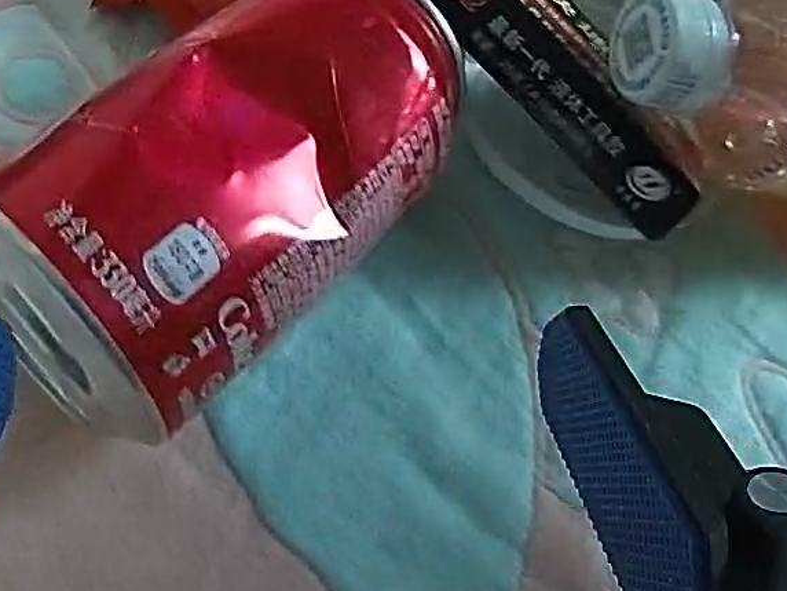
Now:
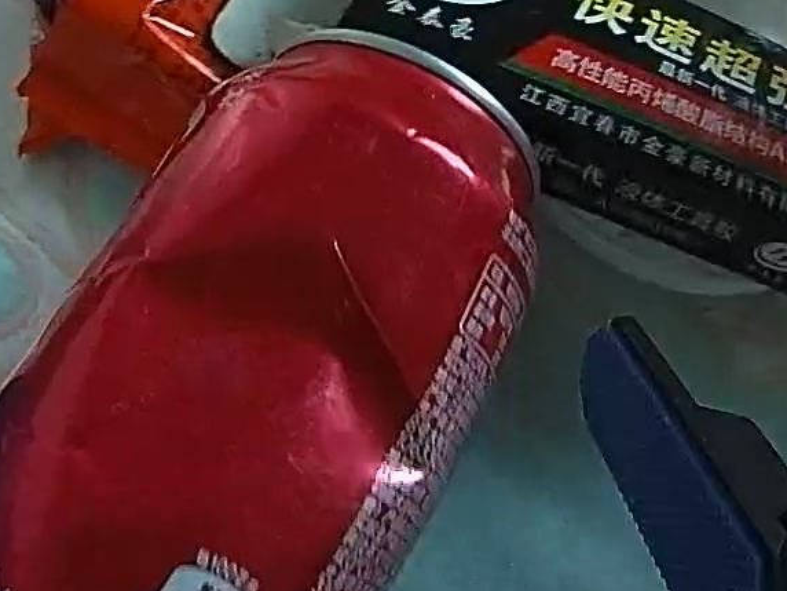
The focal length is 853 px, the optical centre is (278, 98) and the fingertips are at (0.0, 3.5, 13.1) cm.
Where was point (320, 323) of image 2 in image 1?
[308, 113]
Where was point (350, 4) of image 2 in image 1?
out of view
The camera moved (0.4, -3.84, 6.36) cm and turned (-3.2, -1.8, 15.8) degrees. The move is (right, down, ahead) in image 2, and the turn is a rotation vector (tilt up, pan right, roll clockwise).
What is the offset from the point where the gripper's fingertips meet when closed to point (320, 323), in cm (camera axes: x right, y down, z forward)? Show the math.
In image 1: (308, 113)
Lens distortion: small
Without the rotation = (308, 113) rotated by (3.2, 1.8, -15.8) degrees = (331, 53)
Disparity in y = 53 - 323 = -270 px
Pixels from centre = 53 - 98 = -45 px
Depth = (focal length * move down - pixels from centre * move ahead) / disparity = (853 * (-3.84) - (-45) * 6.36) / (-270) = (-3275.52 - (-286.2)) / (-270) = -2989.32 / (-270) = 11.1 cm
Right of the camera = (x - centre x) * depth / focal length = (320 - 278) * 11.1 / 853 = 0.5 cm
Down from the camera = (y - centre y) * depth / focal length = (323 - 98) * 11.1 / 853 = 2.9 cm
Offset = (right, down, depth) - fingertips = (0.5, 2.9, 11.1) - (0.0, 3.5, 13.1) = (0.5, -0.6, -2.0) cm
Would closing now pinch that exact spot? yes
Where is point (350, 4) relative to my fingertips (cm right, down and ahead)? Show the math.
In image 1: out of view, so can't triangulate
Estimated depth ~ 16.0 cm
Right of the camera = (x - centre x) * depth / focal length = (350 - 278) * 16.0 / 853 = 1.4 cm
Down from the camera = (y - centre y) * depth / focal length = (4 - 98) * 16.0 / 853 = -1.8 cm
Offset = (right, down, depth) - fingertips = (1.4, -1.8, 16.0) - (0.0, 3.5, 13.1) = (1.4, -5.3, 2.9) cm
Would closing now pinch that exact spot? no
